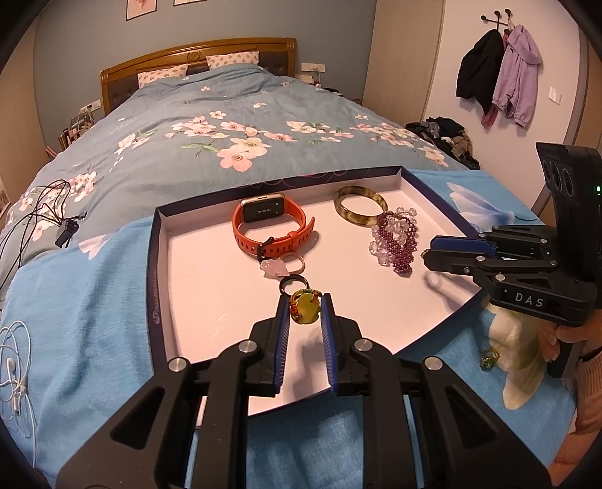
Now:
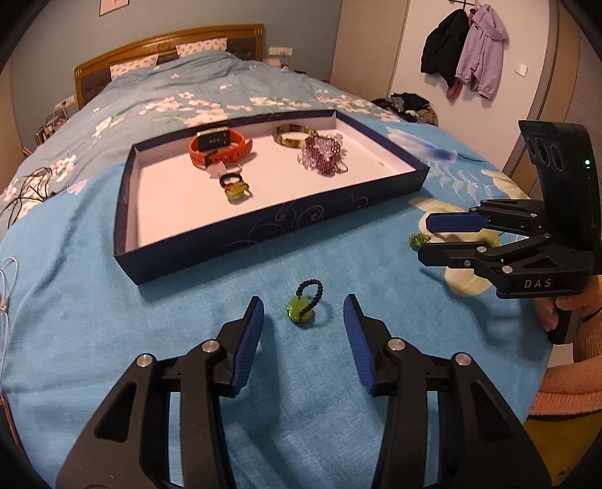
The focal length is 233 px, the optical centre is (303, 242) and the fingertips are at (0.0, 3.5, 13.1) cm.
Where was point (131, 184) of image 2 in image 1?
[159, 272]
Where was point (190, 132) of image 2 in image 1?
[232, 195]
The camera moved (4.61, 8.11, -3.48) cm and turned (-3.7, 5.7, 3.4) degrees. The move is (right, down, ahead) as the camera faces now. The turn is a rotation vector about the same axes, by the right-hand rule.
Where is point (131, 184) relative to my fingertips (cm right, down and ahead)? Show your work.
In image 1: (159, 272)
Lens distortion: too large to triangulate
Estimated depth ≈ 17.7 cm
Right of the camera ≈ -17.0 cm
Down from the camera ≈ -5.7 cm
Offset = (right, down, depth) - fingertips = (-17.0, -5.7, 17.7) - (0.0, 3.5, 13.1) = (-17.0, -9.2, 4.6) cm
Between the fingers? no
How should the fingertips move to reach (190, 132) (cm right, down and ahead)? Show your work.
In image 1: (232, 195)
Lens distortion: too large to triangulate
Estimated depth ≈ 23.7 cm
Right of the camera ≈ -13.8 cm
Down from the camera ≈ -13.5 cm
Offset = (right, down, depth) - fingertips = (-13.8, -13.5, 23.7) - (0.0, 3.5, 13.1) = (-13.8, -17.0, 10.6) cm
Between the fingers? no
